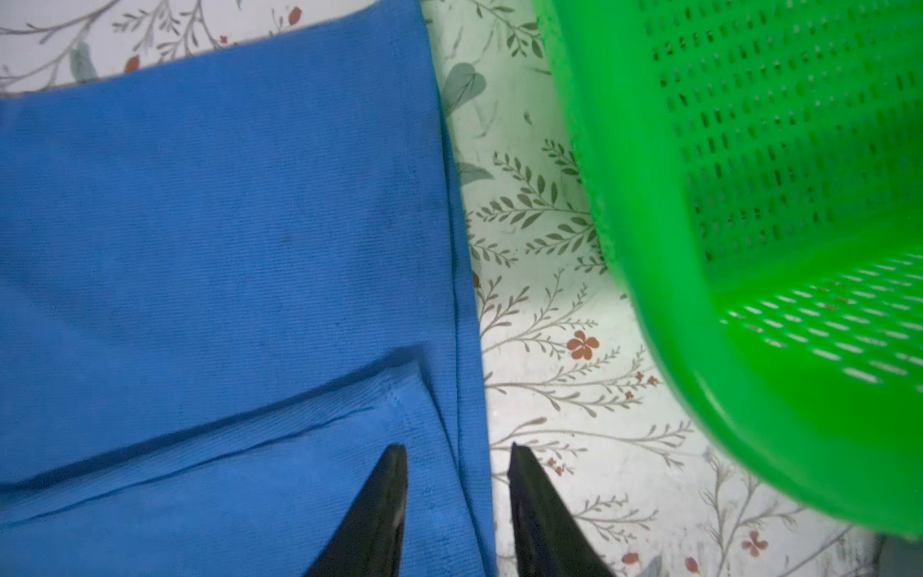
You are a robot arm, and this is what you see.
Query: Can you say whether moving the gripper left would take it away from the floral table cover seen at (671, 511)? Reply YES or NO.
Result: YES
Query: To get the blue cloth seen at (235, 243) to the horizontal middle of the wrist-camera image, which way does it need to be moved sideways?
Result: Right
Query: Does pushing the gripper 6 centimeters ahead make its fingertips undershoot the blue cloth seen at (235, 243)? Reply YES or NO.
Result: YES
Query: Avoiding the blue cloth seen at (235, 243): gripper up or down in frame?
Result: Down
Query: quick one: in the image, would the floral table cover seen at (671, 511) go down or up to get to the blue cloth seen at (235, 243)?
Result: Up
